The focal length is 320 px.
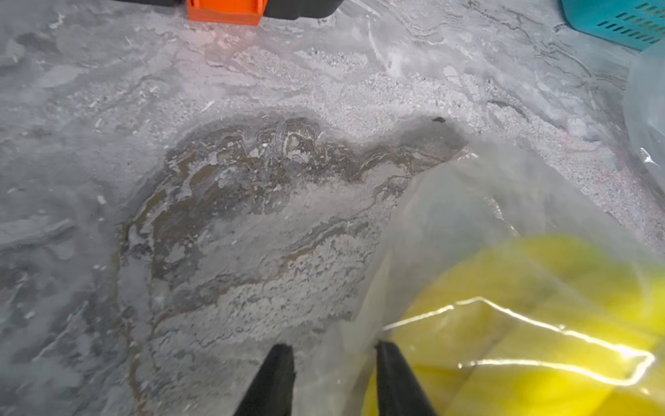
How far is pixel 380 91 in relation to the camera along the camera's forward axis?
0.649ft

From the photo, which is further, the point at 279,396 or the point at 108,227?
the point at 108,227

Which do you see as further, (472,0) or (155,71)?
(472,0)

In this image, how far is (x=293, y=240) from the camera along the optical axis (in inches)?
6.45

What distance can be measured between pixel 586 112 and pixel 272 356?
1.014ft

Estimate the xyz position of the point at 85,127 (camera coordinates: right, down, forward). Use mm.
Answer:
(-109, -33, 142)

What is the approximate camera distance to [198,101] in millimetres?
160

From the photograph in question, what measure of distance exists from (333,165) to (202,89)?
77mm

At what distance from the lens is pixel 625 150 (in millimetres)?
271

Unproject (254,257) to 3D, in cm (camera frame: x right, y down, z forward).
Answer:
(-3.7, 2.1, 15.6)

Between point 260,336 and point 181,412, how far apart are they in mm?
39

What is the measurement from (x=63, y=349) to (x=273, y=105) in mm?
132

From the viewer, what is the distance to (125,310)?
13.6 cm

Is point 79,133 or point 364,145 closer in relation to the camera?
point 79,133

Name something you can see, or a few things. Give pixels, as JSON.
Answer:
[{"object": "banana", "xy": [556, 357]}]

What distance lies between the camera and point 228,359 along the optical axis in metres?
0.146

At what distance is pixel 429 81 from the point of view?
213 millimetres

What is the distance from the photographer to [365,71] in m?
0.197
